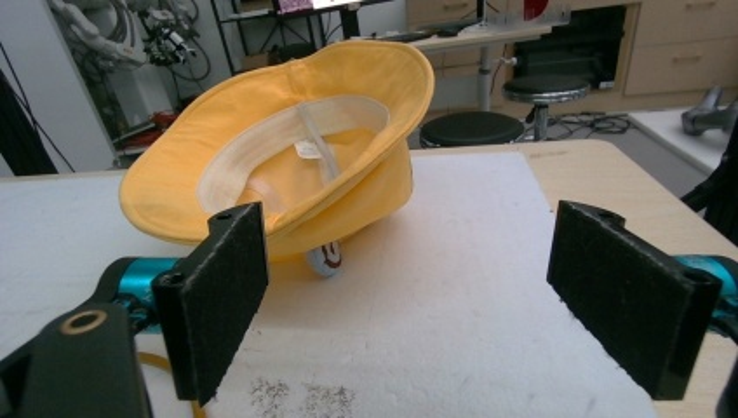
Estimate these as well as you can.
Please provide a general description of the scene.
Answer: A yellow hat with a wide brim rests tilted on a white surface laid over a wooden table, with a small white and dark red object partly visible beneath it. Two black gripper jaws extend into view from either side. The background appears to be a workshop or laboratory, with round stools, wooden cabinets, cables and mechanical equipment.
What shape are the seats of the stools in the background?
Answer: Round and flat.
What distance is there between the hat seen at <288, 147> and pixel <681, 284>, in metres?
Answer: 0.303 m
Can you tell how far pixel <256, 337> is from the camera, in metres?
Answer: 0.213 m
0.1 m: is the hat seen at <288, 147> farther than that from the camera? (Y/N)
Answer: Y
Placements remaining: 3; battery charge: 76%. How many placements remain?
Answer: There are 3 placements remaining.
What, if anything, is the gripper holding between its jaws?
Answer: The gripper is not holding anything, as its jaws are open and empty.
